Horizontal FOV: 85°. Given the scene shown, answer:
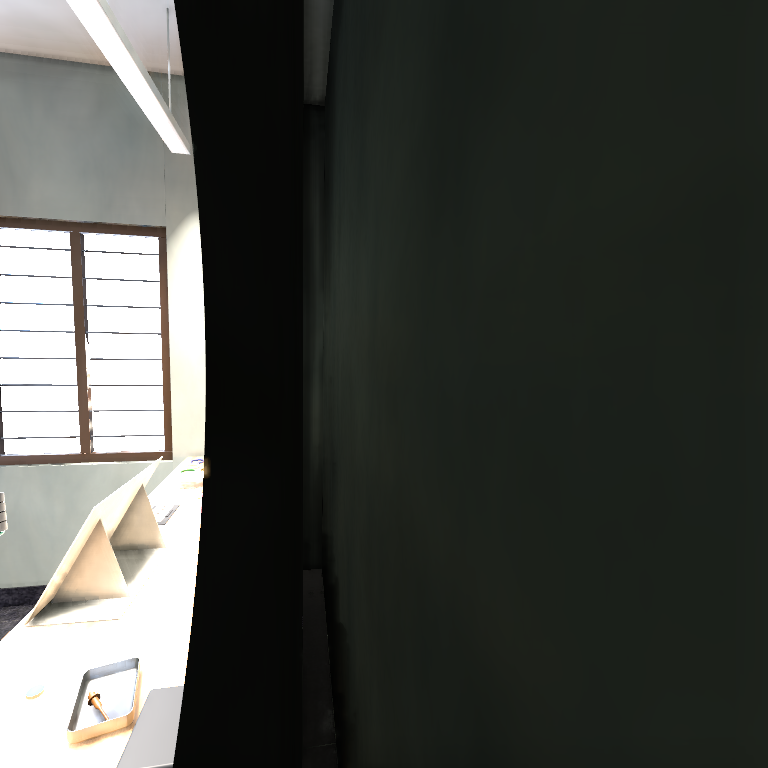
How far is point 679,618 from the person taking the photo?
5.18 inches

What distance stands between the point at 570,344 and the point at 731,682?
0.402ft

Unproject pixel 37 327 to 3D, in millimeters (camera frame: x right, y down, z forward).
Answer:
(-1795, -293, 2173)

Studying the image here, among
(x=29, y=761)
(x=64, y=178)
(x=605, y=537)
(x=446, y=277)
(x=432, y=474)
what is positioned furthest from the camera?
(x=64, y=178)

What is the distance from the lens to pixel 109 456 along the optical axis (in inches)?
89.13

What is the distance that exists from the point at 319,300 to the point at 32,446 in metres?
1.714

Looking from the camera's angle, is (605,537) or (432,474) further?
(432,474)

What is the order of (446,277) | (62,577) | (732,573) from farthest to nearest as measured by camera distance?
(62,577), (446,277), (732,573)

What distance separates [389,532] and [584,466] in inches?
17.32

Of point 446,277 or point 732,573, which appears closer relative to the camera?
point 732,573

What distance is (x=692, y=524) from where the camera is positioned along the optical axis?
0.417 feet

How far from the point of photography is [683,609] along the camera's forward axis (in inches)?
5.12

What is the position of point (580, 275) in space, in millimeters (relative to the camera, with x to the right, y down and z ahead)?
(84, -46, 179)

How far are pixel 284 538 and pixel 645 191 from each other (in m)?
0.160

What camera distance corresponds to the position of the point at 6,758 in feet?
2.080

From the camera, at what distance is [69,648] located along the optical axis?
861mm

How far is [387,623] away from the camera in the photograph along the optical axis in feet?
1.928

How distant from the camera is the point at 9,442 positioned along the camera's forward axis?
86.62 inches

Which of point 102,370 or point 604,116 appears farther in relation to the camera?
point 102,370

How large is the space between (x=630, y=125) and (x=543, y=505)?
6.41 inches

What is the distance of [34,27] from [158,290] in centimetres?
117.0

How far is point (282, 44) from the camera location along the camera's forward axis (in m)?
0.083

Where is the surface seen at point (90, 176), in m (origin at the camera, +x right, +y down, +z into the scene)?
(-1.466, -1.036, 2.095)
